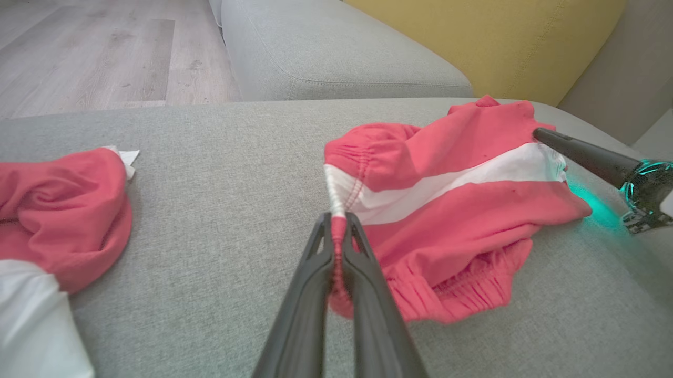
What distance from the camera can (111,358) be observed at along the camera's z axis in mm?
112

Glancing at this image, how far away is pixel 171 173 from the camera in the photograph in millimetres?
197

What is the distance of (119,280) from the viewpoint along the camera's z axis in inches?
5.32

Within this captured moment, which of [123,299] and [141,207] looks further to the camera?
[141,207]

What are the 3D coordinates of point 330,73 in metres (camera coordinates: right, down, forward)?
(-0.011, -0.260, 0.521)

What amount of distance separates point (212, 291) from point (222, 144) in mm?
143

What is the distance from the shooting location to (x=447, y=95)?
2.122ft

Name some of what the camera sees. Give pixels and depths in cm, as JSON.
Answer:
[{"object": "floor", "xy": [105, 52], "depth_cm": 116.7}]

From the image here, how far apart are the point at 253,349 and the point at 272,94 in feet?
1.676

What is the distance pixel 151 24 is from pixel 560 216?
2207 mm

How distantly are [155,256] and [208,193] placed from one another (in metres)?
0.056

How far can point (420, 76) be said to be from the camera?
608 mm

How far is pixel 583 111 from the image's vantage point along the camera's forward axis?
75.7 centimetres

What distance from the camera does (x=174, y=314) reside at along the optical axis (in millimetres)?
129

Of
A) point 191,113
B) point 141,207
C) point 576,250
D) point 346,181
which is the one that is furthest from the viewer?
point 191,113

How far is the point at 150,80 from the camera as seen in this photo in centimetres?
105.4

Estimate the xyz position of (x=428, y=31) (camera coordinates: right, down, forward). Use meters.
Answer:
(0.313, -0.580, 0.862)

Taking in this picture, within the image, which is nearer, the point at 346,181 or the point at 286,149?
the point at 346,181
